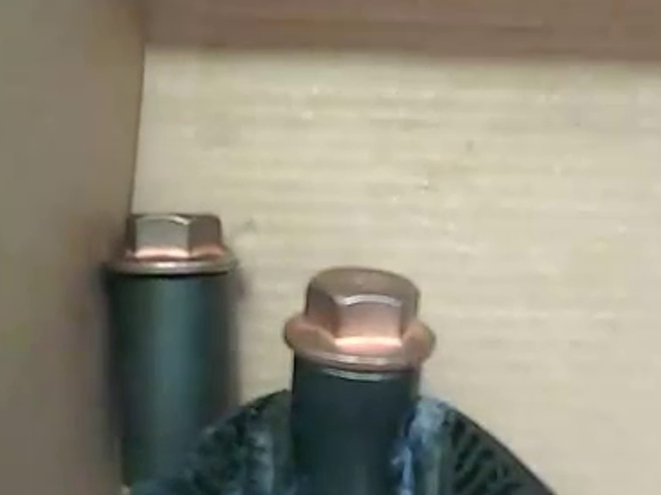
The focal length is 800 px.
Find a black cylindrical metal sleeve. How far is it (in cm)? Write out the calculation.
Pixel: (350, 417)
Edge pixels: (295, 477), (395, 486)
Apparent size = √((395 − 295)² + (486 − 477)²) = 100 px
Physical size ≈ 1.4 cm
Depth = focal length × physical size / apparent size = 800 × 1.4 / 100 = 11.2 cm
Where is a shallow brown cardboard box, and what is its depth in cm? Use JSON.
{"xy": [644, 175], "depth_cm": 14.4}
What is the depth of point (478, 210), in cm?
14.3
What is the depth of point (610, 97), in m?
0.14
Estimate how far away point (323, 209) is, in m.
0.14
